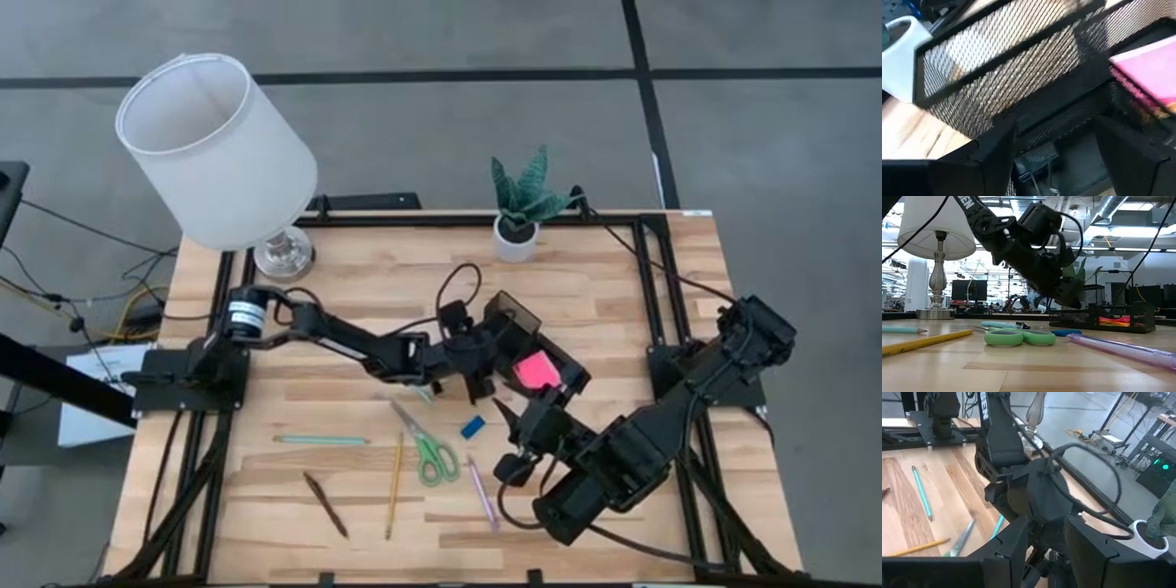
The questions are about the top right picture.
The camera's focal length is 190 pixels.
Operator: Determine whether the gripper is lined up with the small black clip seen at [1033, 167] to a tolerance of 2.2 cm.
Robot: no
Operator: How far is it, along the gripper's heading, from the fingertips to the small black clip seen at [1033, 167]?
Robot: around 1.8 cm
